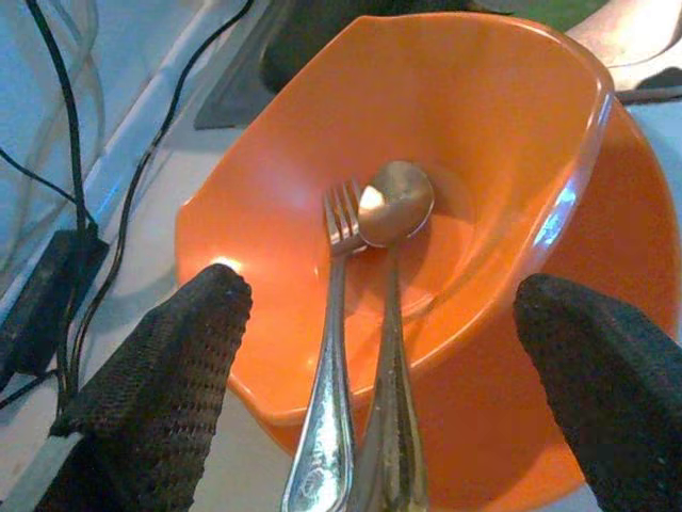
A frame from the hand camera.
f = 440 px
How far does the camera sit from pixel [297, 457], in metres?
about 0.109m
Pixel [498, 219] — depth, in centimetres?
about 17.1cm
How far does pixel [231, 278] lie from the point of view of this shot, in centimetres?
about 9.6cm
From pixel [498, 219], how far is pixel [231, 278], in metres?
about 0.116m
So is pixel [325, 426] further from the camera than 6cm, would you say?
yes
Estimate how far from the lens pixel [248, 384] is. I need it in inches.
about 5.9in
